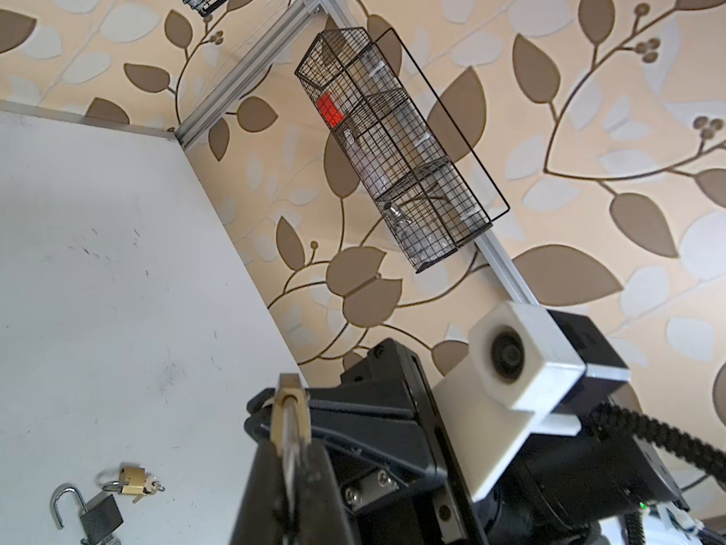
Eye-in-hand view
> In the actual world, the spot at [315, 126] is how far from the spot at [538, 383]? [millimetres] Number only.
704
> Give the range difference of the spot at [458, 200] relative to the spot at [51, 366]. [millimetres] Number only.
308
> What's the distance from my viewpoint to the spot at [315, 126]? [millimetres] Number only.
776
> How far away from the viewer does the spot at [203, 105] sit? [millimetres] Number only.
792
